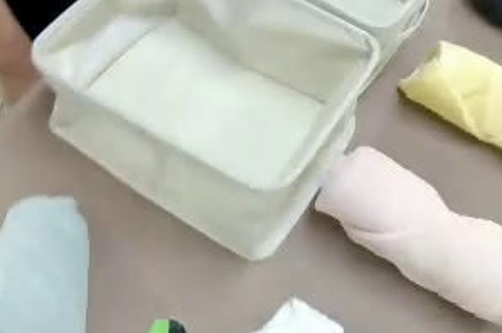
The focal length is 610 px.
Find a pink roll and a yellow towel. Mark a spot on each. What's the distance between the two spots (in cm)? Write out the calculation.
Pink roll: at (457, 256), depth ≈ 56.5 cm
Yellow towel: at (465, 88), depth ≈ 67.9 cm
Difference in the image plane ≈ 17.7 cm
Depth difference = 67.9 - 56.5 = 11.4 cm
Total distance = √(difference in the image plane² + depth difference²) = √(17.7² + 11.4²) = 21.1 cm
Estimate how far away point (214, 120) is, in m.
0.650
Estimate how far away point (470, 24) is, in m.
0.830
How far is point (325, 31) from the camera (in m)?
0.604
